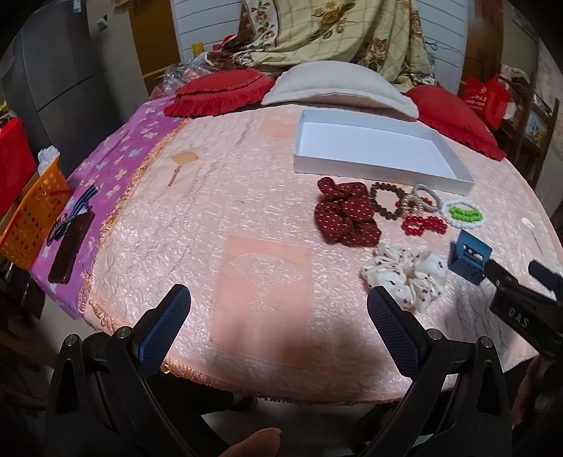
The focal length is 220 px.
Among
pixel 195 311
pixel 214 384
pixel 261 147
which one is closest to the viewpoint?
pixel 214 384

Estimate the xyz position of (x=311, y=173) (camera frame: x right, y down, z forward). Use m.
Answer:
(0.051, -0.088, 0.326)

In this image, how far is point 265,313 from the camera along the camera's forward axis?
0.199 meters

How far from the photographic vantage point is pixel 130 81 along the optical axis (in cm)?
101.5

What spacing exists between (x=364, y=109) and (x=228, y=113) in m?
0.376

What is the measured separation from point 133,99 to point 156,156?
1.381m

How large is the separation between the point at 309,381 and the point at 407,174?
1.011ft

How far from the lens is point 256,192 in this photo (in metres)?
0.308

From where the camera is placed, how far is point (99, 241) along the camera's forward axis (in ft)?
0.866

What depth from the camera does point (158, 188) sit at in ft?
1.103

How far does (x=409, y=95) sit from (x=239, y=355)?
2.759 ft

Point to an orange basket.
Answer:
(32, 214)

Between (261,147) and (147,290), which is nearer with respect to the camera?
(147,290)

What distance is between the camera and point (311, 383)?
15.5 centimetres

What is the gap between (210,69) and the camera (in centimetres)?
77.2

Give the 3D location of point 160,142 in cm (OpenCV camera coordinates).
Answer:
(-30.1, -22.2, 46.0)

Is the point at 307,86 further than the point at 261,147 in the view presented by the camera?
Yes

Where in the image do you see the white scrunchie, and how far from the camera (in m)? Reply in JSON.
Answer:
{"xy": [405, 278], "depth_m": 0.177}

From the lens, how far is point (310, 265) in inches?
9.05
